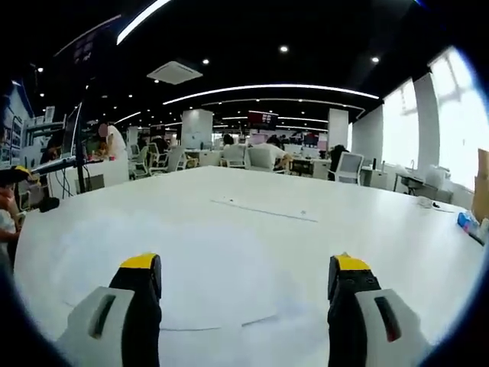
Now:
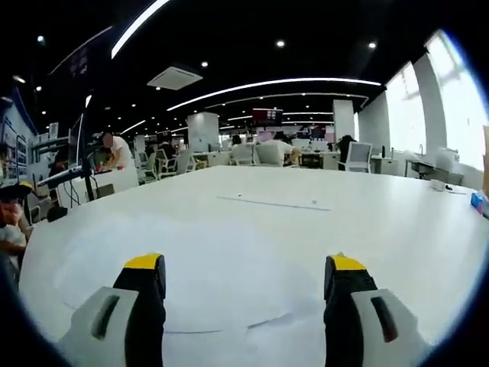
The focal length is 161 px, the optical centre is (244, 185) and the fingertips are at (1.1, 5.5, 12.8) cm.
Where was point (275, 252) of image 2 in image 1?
[266, 258]
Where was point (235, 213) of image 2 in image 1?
[227, 218]
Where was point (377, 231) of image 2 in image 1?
[361, 243]
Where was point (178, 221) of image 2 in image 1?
[172, 221]
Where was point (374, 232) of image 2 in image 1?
[358, 245]
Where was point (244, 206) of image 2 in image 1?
[236, 210]
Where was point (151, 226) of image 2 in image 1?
[145, 225]
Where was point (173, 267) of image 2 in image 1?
[168, 267]
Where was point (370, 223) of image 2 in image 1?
[355, 236]
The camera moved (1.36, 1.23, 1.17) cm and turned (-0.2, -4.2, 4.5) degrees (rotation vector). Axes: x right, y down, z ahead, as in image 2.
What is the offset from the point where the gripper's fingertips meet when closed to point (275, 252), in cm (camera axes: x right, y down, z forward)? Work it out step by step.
Same point in image 1: (266, 258)
Lens distortion: small
Without the rotation = (266, 258) rotated by (0.2, 4.2, -4.5) degrees = (284, 256)
Shift in x = 284 - 275 = 9 px, too small to triangulate
Estimated depth: about 19.9 cm
Right of the camera: about 4.1 cm
Down from the camera: about 8.9 cm
From the fingertips = (right, down, depth) - fingertips = (4.1, 8.9, 19.9) - (1.1, 5.5, 12.8) = (3.0, 3.4, 7.1) cm
Would the fingertips close on that exact spot? no
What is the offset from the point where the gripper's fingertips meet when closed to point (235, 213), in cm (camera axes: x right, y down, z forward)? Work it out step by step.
Same point in image 1: (227, 218)
Lens distortion: small
Without the rotation = (227, 218) rotated by (0.2, 4.2, -4.5) degrees = (241, 218)
Shift in x = 241 - 235 = 6 px, too small to triangulate
Estimated depth: about 33.3 cm
Right of the camera = (x - centre x) * depth / focal length = (235 - 244) * 33.3 / 161 = -1.9 cm
Down from the camera = (y - centre y) * depth / focal length = (213 - 185) * 33.3 / 161 = 5.8 cm
From the fingertips = (right, down, depth) - fingertips = (-1.9, 5.8, 33.3) - (1.1, 5.5, 12.8) = (-3.0, 0.3, 20.5) cm
Would the fingertips close on that exact spot? no
